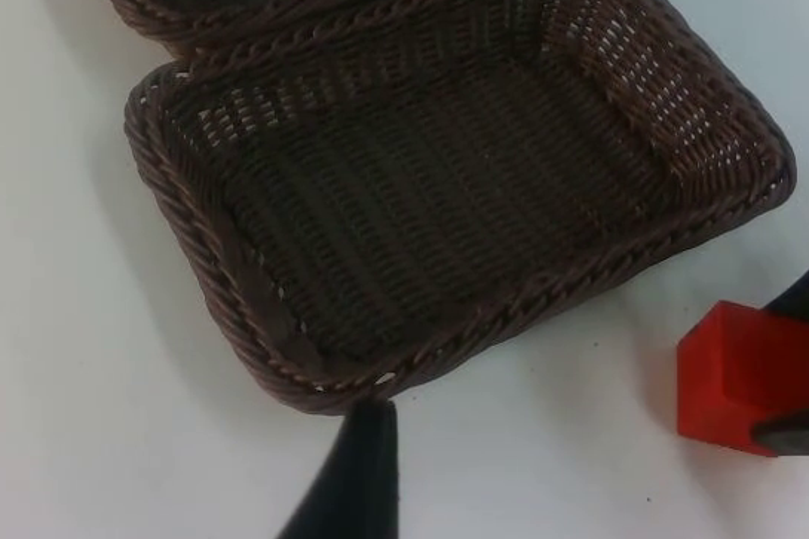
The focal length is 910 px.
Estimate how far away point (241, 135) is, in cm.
47.2
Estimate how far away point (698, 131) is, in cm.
48.5
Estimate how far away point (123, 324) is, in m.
0.434
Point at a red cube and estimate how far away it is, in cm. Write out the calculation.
Pixel: (750, 361)
Endpoints: (734, 447), (765, 314)
Size in pixels = √((765 - 734)² + (447 - 314)²) = 137 px
True size ≈ 6.4 cm
Distance from the camera = focal length × true size / size in pixels = 910 × 6.4 / 137 = 42.5 cm
